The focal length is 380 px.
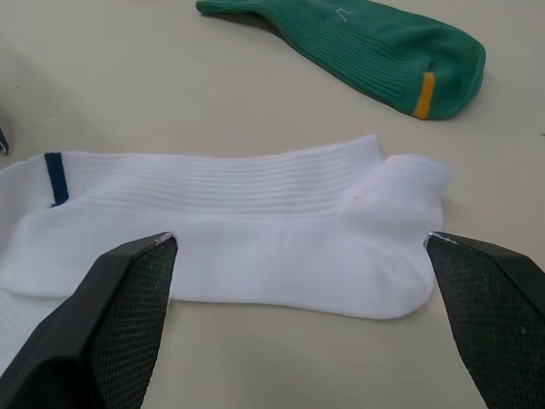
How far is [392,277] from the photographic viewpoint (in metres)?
0.16

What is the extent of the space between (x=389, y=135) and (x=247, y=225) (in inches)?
3.75

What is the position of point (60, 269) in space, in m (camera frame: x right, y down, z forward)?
(-0.089, 0.027, 0.156)

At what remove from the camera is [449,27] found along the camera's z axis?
232mm

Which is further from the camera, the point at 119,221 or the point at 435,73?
the point at 435,73

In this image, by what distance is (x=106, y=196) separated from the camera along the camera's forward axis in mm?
177

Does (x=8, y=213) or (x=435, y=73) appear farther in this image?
(x=435, y=73)

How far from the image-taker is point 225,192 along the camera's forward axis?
0.599ft

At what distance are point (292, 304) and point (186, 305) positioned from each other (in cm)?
4.3

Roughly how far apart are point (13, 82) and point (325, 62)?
18.3 centimetres

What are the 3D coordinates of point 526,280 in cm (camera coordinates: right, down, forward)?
(4.6, 1.4, 6.7)

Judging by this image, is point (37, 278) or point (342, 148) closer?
point (37, 278)

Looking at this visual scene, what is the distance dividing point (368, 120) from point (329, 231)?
0.08 meters

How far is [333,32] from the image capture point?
0.24 meters

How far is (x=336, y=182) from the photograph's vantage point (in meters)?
0.19

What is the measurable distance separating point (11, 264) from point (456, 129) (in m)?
0.23

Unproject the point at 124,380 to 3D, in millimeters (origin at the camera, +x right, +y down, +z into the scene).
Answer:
(-27, 32, 68)

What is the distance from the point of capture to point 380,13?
0.821 feet

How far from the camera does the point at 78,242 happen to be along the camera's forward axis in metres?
0.16

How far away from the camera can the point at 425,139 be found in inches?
7.97
